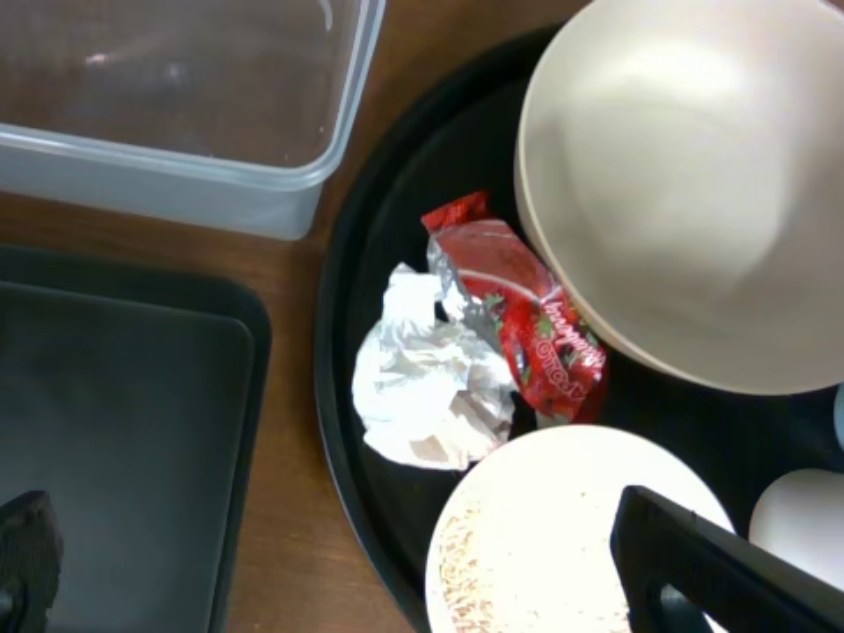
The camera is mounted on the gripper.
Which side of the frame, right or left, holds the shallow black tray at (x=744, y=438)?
right
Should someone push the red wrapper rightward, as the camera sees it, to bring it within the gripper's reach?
no
